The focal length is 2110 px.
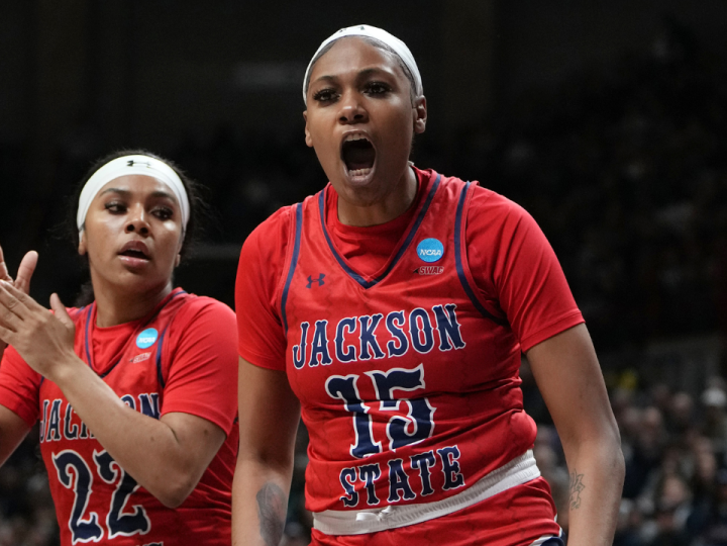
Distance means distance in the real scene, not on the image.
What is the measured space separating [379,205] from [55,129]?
30.1 meters

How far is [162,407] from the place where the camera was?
5.69 m

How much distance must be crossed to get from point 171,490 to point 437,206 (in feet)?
3.41

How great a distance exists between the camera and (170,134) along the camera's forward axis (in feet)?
115

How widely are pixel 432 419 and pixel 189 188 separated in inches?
85.3

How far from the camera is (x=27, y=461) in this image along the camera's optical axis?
86.4 feet

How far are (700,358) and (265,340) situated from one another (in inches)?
661

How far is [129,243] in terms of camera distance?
19.3 ft

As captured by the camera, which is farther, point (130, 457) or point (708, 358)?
point (708, 358)

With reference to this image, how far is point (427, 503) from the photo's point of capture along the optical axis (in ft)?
15.1

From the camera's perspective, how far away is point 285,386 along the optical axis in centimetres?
520

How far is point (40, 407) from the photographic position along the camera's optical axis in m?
6.14

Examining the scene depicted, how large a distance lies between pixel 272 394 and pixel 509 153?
1010 inches

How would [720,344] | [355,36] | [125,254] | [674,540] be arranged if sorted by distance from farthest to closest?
[720,344] > [674,540] > [125,254] > [355,36]

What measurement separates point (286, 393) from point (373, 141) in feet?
2.64

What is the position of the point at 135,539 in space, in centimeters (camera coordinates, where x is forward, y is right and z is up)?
(563, -61, -71)

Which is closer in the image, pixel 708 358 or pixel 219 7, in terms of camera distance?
pixel 708 358

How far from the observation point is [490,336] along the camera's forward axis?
4.65 metres

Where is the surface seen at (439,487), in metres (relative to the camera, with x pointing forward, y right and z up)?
(4.58, 0.17, -0.47)

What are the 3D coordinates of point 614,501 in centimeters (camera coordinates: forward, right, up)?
(447, 53, -48)

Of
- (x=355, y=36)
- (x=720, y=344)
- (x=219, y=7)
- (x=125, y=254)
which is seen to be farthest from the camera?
(x=219, y=7)

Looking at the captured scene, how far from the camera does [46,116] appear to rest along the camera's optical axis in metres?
34.5

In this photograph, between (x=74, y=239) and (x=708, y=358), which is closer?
(x=74, y=239)
